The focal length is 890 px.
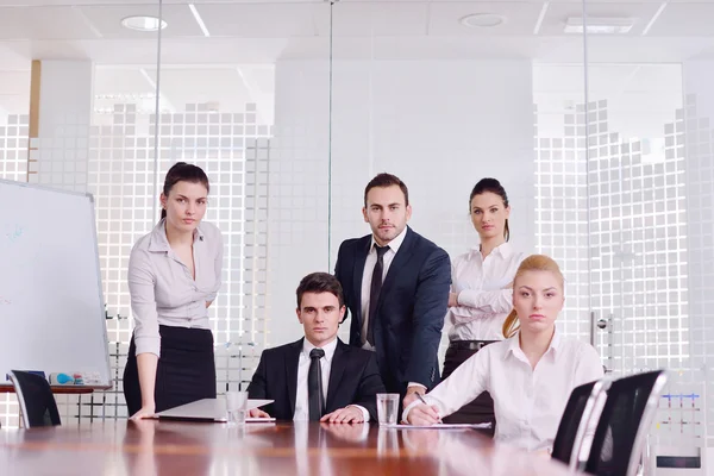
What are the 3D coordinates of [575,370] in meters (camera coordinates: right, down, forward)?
(0.60, 0.37, 2.45)

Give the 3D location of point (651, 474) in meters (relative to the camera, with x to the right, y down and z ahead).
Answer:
(1.61, 1.29, 4.85)

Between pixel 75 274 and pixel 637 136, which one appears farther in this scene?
pixel 637 136

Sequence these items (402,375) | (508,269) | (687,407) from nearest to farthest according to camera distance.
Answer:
(402,375) → (508,269) → (687,407)

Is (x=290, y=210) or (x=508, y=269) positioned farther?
(x=290, y=210)

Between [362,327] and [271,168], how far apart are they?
209 cm

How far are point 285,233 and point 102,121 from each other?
4.24 feet

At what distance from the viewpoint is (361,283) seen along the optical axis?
10.5 ft

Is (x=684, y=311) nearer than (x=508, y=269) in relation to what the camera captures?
No

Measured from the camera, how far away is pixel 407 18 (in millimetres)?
5039

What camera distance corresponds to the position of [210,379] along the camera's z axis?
10.8 feet

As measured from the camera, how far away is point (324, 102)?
509 centimetres

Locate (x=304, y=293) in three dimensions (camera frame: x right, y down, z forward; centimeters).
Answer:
(-18, 19, 304)

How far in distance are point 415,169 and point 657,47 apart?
5.16 ft

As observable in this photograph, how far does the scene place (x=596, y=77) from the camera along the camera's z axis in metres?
5.10

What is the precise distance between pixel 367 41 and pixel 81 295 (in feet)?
7.28

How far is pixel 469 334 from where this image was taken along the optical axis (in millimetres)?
3785

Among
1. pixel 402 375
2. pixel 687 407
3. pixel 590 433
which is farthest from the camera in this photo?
pixel 687 407

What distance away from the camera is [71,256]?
13.3 feet

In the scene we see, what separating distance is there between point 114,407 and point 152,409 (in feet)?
8.28

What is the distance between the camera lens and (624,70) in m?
5.07

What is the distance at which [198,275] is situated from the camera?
321 centimetres

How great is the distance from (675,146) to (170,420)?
3.60 m
